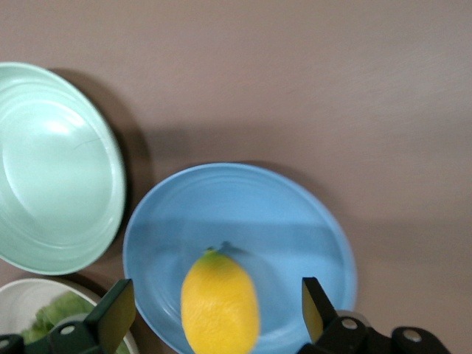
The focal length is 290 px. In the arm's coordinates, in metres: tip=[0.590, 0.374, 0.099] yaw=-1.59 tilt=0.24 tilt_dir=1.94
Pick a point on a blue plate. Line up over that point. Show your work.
Blue plate: at (241, 209)
Spot straight below the gripper: (246, 227)
Gap right in the image: about -0.004 m
Gap up in the image: about 0.016 m
Image right, in the arm's axes = (cos(yaw), sin(yaw)) = (cos(-1.59), sin(-1.59)) = (-0.019, -1.000)
Image up, in the arm's axes = (-sin(yaw), cos(yaw)) = (1.000, -0.019)
Move = gap right * image right + gap up * image up = -0.004 * (-0.019, -1.000) + 0.016 * (1.000, -0.019) = (0.016, 0.004) m
Goal = tip + move = (0.590, 0.374) + (0.016, 0.004) = (0.606, 0.378) m
Distance to move = sqrt(0.016^2 + 0.004^2) = 0.016 m
Already lined up (within 0.02 m)? 0.016 < 0.02, so yes
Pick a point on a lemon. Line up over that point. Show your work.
Lemon: at (218, 302)
Spot straight below the gripper: (246, 227)
Gap right in the image: about -0.012 m
Gap up in the image: about -0.042 m
Image right, in the arm's axes = (cos(yaw), sin(yaw)) = (cos(-1.59), sin(-1.59)) = (-0.019, -1.000)
Image up, in the arm's axes = (-sin(yaw), cos(yaw)) = (1.000, -0.019)
Move = gap right * image right + gap up * image up = -0.012 * (-0.019, -1.000) + (-0.042) * (1.000, -0.019) = (-0.042, 0.013) m
Goal = tip + move = (0.590, 0.374) + (-0.042, 0.013) = (0.548, 0.387) m
Distance to move = sqrt((-0.042)^2 + 0.013^2) = 0.044 m
Already lined up (within 0.02 m)? 0.044 >= 0.02, so no
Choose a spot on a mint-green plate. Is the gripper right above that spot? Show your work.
Mint-green plate: at (63, 176)
Spot straight below the gripper: (246, 227)
Gap right in the image: about -0.188 m
Gap up in the image: about 0.037 m
Image right, in the arm's axes = (cos(yaw), sin(yaw)) = (cos(-1.59), sin(-1.59)) = (-0.019, -1.000)
Image up, in the arm's axes = (-sin(yaw), cos(yaw)) = (1.000, -0.019)
Move = gap right * image right + gap up * image up = -0.188 * (-0.019, -1.000) + 0.037 * (1.000, -0.019) = (0.041, 0.187) m
Goal = tip + move = (0.590, 0.374) + (0.041, 0.187) = (0.631, 0.561) m
Distance to move = sqrt(0.041^2 + 0.187^2) = 0.191 m
Lined up (within 0.02 m)? 0.191 >= 0.02, so no
